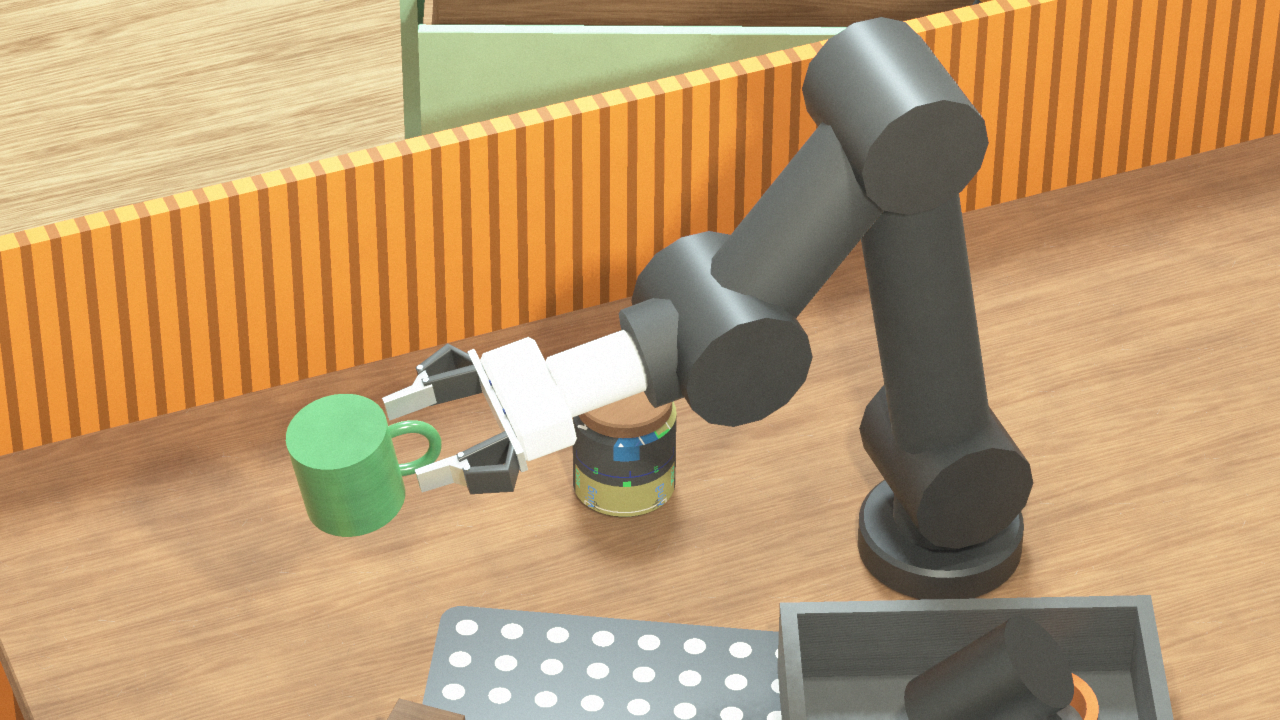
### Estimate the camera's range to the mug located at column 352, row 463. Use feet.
10.8

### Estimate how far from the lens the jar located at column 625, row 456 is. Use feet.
11.9

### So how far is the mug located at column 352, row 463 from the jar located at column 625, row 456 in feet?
1.3

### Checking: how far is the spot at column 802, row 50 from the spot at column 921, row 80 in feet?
1.8

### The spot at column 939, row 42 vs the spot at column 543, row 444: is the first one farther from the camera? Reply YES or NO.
YES.

